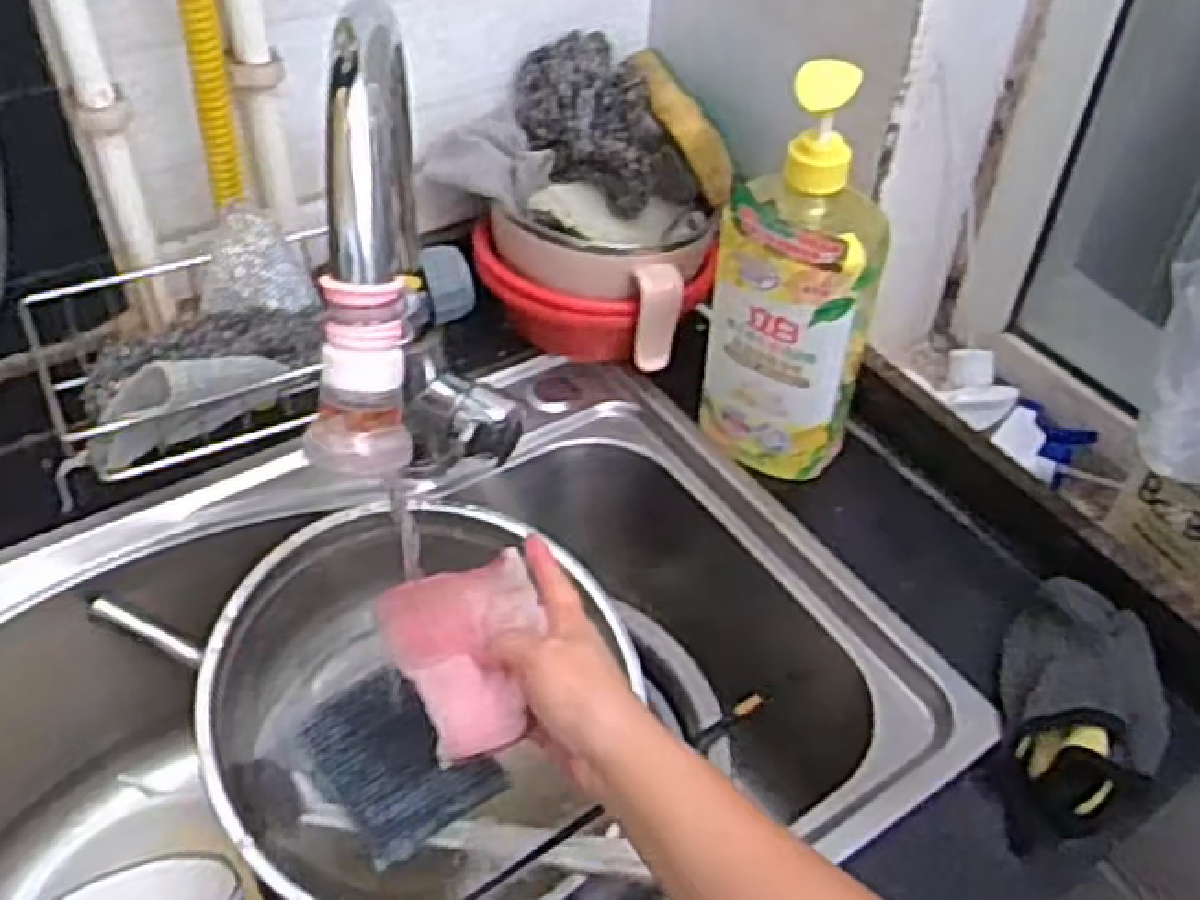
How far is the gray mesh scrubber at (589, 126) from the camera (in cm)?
78.2
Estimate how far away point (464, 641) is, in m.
0.561
